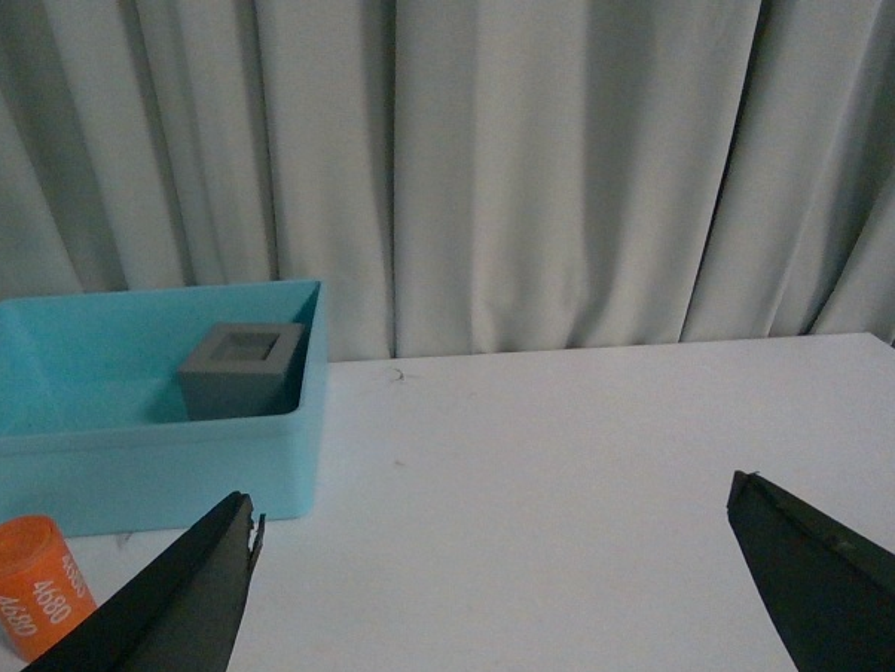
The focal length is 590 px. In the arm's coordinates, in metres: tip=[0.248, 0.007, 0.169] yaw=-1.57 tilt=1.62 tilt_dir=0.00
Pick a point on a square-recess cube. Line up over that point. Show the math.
Square-recess cube: pixel (243, 372)
Spot straight below the gripper: below the image
Error right in the image ~ -0.158 m
Error up in the image ~ 0.345 m
Image right, in the arm's axes = (cos(yaw), sin(yaw)) = (cos(-1.57), sin(-1.57)) = (0.001, -1.000)
Image up, in the arm's axes = (-sin(yaw), cos(yaw)) = (1.000, 0.001)
Move = error right * image right + error up * image up = -0.158 * (0.001, -1.000) + 0.345 * (1.000, 0.001) = (0.345, 0.158) m
New position = tip + move = (0.248, 0.007) + (0.345, 0.158) = (0.593, 0.165) m
Length of the move = sqrt(0.345**2 + 0.158**2) = 0.379 m
Already lined up (within 0.02 m)? 0.379 >= 0.02, so no
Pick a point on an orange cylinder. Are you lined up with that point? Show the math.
Orange cylinder: pixel (21, 565)
Spot straight below the gripper: below the image
Error right in the image ~ -0.232 m
Error up in the image ~ 0.154 m
Image right, in the arm's axes = (cos(yaw), sin(yaw)) = (cos(-1.57), sin(-1.57)) = (0.001, -1.000)
Image up, in the arm's axes = (-sin(yaw), cos(yaw)) = (1.000, 0.001)
Move = error right * image right + error up * image up = -0.232 * (0.001, -1.000) + 0.154 * (1.000, 0.001) = (0.154, 0.232) m
New position = tip + move = (0.248, 0.007) + (0.154, 0.232) = (0.402, 0.239) m
Length of the move = sqrt(0.154**2 + 0.232**2) = 0.278 m
Lined up (within 0.02 m)? 0.278 >= 0.02, so no
